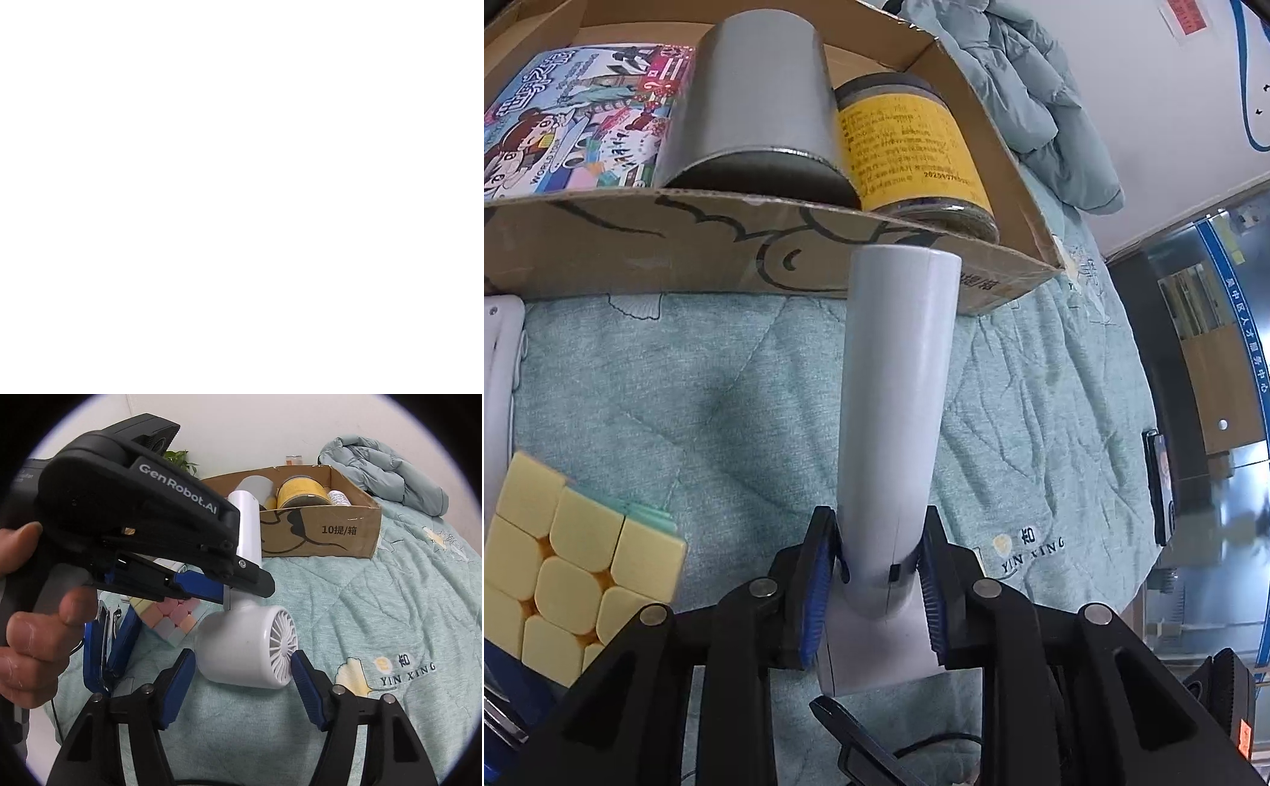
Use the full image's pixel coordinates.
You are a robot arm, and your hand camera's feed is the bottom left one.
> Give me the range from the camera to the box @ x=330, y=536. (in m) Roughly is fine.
0.21 meters, roughly.
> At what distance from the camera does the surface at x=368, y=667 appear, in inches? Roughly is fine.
5 inches, roughly.
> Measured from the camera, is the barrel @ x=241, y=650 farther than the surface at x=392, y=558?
No.
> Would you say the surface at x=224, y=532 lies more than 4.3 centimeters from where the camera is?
Yes.
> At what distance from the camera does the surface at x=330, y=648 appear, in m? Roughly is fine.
Roughly 0.14 meters from the viewpoint.
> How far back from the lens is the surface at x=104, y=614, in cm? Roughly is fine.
Roughly 20 centimeters.
